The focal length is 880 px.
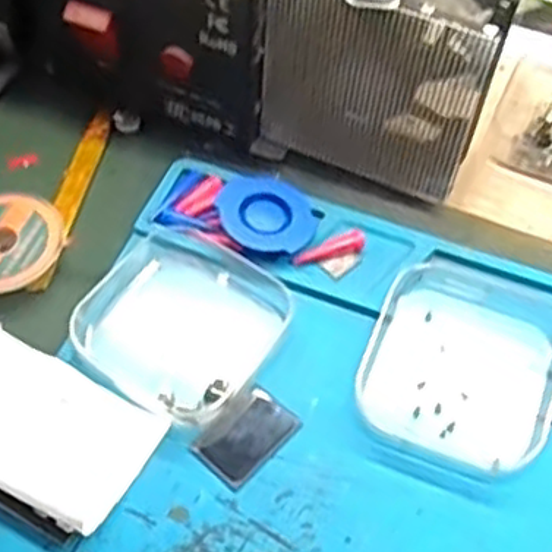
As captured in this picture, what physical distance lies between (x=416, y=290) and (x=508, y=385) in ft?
0.151

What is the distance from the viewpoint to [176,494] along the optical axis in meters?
0.278

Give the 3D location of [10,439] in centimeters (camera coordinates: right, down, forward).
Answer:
(-8.6, 5.3, 28.3)

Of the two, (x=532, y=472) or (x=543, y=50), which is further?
(x=543, y=50)

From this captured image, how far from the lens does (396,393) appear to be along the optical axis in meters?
0.296

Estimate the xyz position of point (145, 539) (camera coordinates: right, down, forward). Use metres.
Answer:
(-0.040, 0.081, 0.269)

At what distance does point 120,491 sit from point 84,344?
0.180 feet

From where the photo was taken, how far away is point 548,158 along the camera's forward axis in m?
0.356

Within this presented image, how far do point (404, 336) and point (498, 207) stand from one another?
81 millimetres

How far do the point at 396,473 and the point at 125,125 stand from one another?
18.0 cm

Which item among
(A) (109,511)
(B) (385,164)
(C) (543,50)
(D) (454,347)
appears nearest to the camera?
(A) (109,511)

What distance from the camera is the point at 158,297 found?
317 millimetres

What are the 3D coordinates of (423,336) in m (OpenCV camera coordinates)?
(0.052, 0.021, 0.306)

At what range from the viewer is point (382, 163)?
34.3 centimetres

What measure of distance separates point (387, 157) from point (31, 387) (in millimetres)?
158

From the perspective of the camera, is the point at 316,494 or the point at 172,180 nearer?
the point at 316,494

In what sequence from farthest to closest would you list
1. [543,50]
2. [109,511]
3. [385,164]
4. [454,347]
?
1. [543,50]
2. [385,164]
3. [454,347]
4. [109,511]

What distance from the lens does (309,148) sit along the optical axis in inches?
13.75

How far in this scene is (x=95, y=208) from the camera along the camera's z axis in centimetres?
34.4

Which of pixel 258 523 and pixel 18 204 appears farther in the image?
pixel 18 204

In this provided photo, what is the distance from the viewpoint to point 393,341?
30.5 centimetres

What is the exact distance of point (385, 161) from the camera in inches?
13.46
